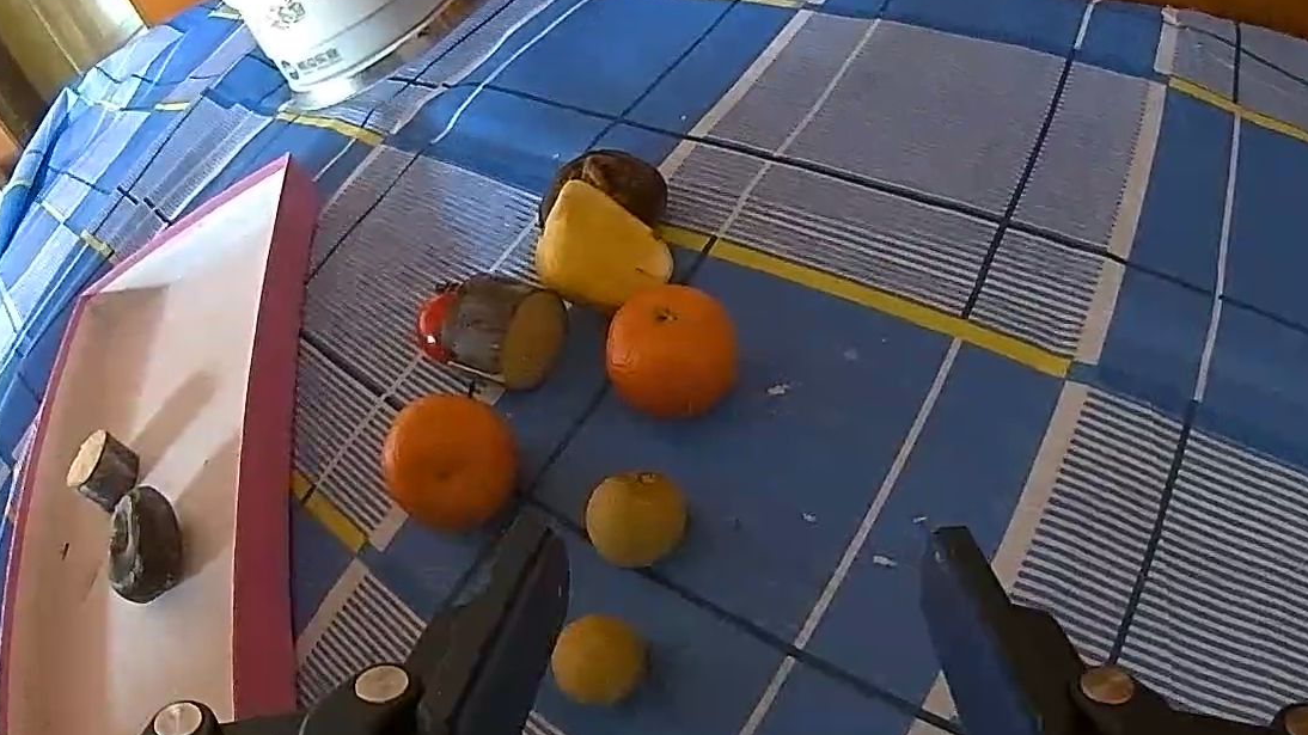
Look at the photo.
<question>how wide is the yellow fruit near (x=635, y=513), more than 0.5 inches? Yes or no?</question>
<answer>Yes</answer>
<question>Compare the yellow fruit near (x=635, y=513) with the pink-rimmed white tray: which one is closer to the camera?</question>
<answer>yellow fruit</answer>
